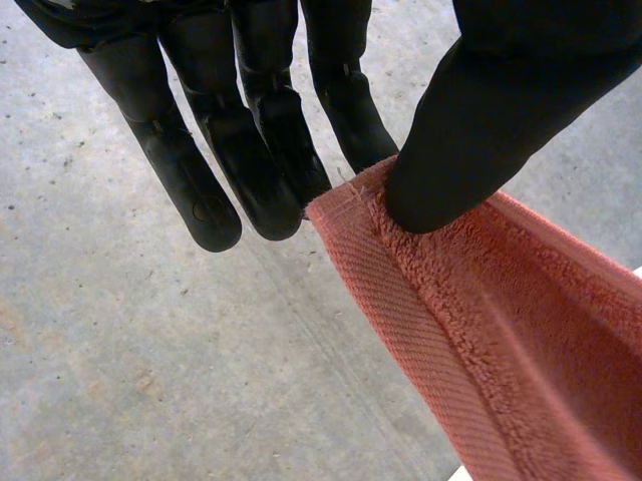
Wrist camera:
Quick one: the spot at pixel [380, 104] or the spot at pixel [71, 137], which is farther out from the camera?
The spot at pixel [380, 104], it's more distant.
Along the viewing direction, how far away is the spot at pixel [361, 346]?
Maybe 65.8 cm.
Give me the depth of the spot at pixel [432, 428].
It's roughly 64.8 cm from the lens.
